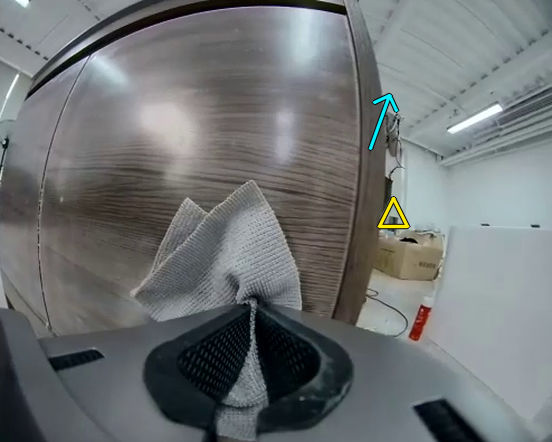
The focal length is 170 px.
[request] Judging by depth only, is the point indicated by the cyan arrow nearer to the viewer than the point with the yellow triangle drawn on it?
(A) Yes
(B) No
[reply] (A) Yes
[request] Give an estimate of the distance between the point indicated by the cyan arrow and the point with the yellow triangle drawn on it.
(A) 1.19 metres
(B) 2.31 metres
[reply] (B) 2.31 metres
